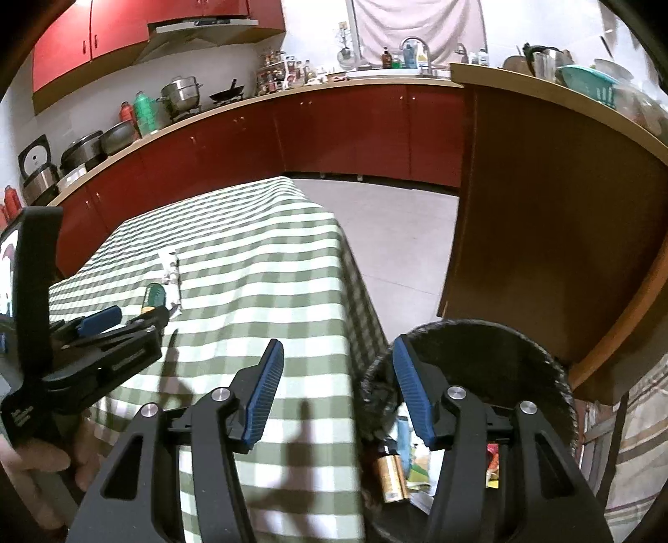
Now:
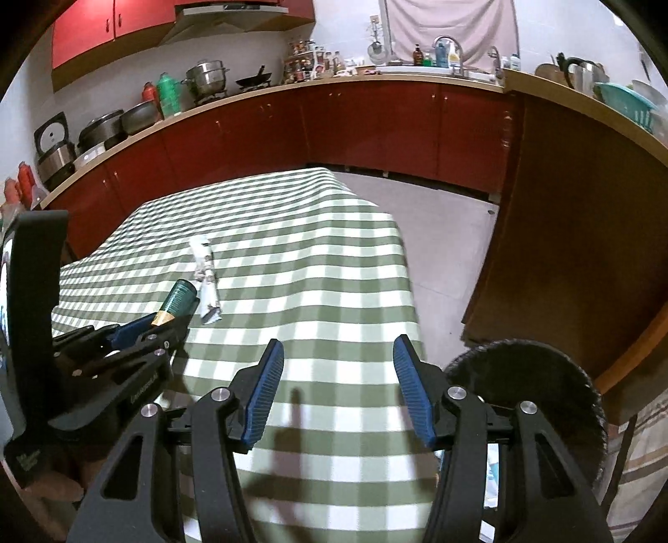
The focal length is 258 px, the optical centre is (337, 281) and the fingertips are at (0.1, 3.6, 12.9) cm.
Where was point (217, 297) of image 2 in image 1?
[179, 296]
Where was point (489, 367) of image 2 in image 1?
[440, 348]
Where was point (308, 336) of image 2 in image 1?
[246, 320]
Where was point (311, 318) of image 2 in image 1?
[249, 305]
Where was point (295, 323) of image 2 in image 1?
[237, 310]
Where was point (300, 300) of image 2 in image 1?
[243, 292]
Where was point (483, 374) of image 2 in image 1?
[435, 356]
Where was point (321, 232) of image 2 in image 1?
[268, 234]
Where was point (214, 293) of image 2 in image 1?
[177, 292]
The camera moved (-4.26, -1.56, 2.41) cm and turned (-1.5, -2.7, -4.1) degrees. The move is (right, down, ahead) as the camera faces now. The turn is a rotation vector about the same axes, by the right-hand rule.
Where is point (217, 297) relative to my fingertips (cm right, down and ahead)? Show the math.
Same point in image 1: (179, 296)
Lens distortion: too large to triangulate
Estimated depth: about 19.8 cm
Right of the camera: about -10.1 cm
Down from the camera: about 1.3 cm
From the fingertips = (right, down, depth) - fingertips = (-10.1, 1.3, 19.8) - (0.1, 3.6, 12.9) = (-10.2, -2.3, 6.9) cm
Would closing now pinch that exact spot? no
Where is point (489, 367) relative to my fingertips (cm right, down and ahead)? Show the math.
Same point in image 1: (440, 348)
Lens distortion: too large to triangulate
Estimated depth: about 20.5 cm
Right of the camera: about 14.5 cm
Down from the camera: about 8.2 cm
From the fingertips = (right, down, depth) - fingertips = (14.5, 8.2, 20.5) - (0.1, 3.6, 12.9) = (14.4, 4.6, 7.6) cm
Would closing now pinch that exact spot? no
